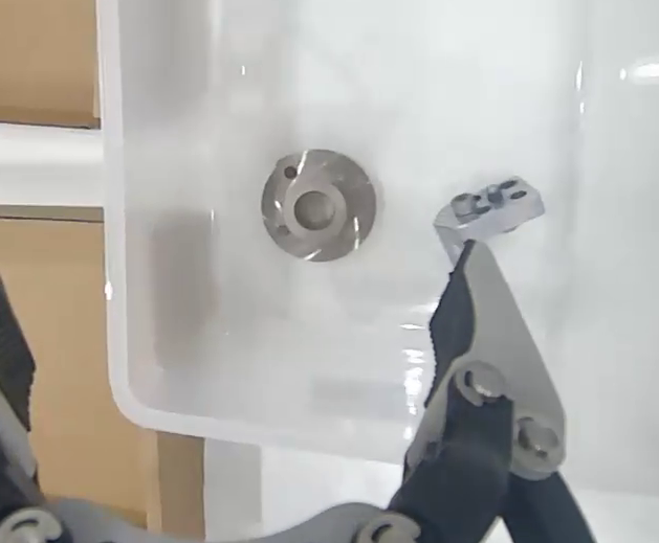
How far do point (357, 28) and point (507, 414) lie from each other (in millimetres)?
198

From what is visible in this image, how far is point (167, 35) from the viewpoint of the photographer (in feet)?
0.608

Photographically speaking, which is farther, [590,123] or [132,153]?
[590,123]

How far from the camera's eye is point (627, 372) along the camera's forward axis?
0.269 metres

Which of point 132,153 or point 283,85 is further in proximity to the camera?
point 283,85

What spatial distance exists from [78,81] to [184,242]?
127 millimetres

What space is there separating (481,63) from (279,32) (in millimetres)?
91

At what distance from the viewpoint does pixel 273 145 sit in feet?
0.812

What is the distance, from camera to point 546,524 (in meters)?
0.088

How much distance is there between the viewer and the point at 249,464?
0.283 metres

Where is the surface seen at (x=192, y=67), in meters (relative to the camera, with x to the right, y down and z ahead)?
(-0.059, -0.093, 0.215)

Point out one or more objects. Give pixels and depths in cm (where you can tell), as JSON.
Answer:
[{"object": "clear tray", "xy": [153, 83]}, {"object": "small block", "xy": [490, 209], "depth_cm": 23.9}, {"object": "flanged hub", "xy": [320, 205], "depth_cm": 24.0}]

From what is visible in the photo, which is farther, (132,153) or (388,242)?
(388,242)

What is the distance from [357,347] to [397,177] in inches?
3.37

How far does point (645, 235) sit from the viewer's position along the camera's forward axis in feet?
0.835

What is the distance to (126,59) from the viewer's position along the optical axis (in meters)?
0.153

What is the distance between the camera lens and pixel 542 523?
8.9 centimetres

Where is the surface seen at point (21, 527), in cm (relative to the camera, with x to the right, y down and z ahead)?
(-3.7, 3.2, 5.6)
